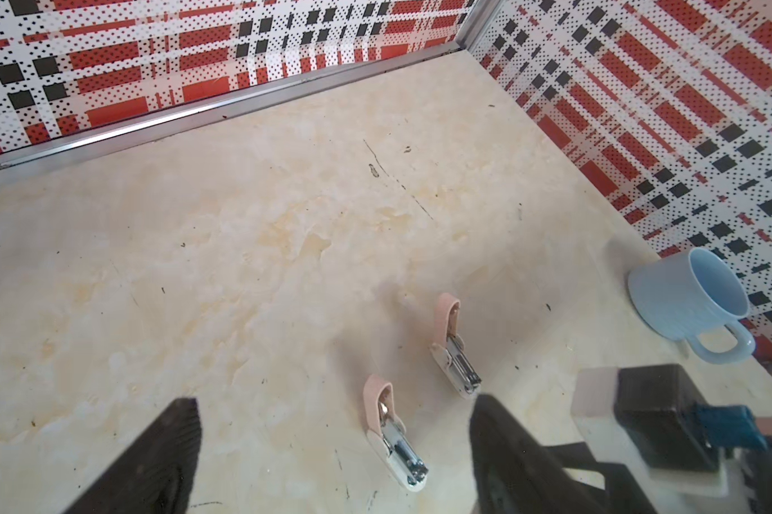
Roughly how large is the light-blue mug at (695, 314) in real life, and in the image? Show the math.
Physical size ≈ 14.7 cm
Edge pixels: (673, 255), (713, 363)
Apparent size = √((713 - 673)² + (363 - 255)²) = 115 px
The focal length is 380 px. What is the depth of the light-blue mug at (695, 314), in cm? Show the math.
Depth = focal length × physical size / apparent size = 380 × 14.7 / 115 = 48.6 cm
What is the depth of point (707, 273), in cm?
51.7
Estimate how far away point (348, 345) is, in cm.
39.9
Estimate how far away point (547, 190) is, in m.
0.623
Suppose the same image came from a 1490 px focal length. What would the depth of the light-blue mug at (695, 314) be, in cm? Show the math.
Depth = focal length × physical size / apparent size = 1490 × 14.7 / 115 = 190.5 cm
